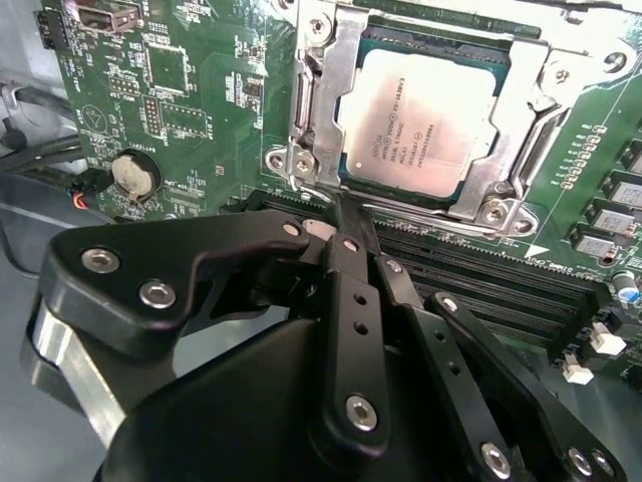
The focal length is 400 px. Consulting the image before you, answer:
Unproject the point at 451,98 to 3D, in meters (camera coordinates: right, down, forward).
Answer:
(0.039, -0.041, 0.117)

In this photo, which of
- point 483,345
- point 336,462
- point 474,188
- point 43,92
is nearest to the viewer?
point 336,462

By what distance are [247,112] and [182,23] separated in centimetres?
3.6

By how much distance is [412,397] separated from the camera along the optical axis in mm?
84

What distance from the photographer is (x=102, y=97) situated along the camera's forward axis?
0.164 meters

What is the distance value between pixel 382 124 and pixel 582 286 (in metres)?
0.097

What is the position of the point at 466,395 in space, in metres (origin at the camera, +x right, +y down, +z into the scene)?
(0.030, 0.032, 0.081)

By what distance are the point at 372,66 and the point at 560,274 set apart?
4.13 inches

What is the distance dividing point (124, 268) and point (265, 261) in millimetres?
41

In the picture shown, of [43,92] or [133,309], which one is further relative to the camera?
[43,92]

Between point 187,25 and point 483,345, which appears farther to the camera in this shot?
point 187,25

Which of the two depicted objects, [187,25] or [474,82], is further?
[187,25]

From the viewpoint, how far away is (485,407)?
0.080 metres

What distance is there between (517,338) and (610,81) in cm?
10.8

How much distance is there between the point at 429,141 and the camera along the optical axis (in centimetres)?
12.7

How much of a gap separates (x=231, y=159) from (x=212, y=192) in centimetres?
2.1

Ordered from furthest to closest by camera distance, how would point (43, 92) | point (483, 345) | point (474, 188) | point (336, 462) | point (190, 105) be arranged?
1. point (43, 92)
2. point (190, 105)
3. point (474, 188)
4. point (483, 345)
5. point (336, 462)

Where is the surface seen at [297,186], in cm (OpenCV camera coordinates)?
(-0.9, -2.0, 15.6)

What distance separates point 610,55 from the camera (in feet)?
0.346

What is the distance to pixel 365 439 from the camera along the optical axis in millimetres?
62

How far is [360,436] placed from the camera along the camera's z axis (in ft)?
0.203

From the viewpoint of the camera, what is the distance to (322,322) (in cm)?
8.9

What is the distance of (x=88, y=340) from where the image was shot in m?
0.068
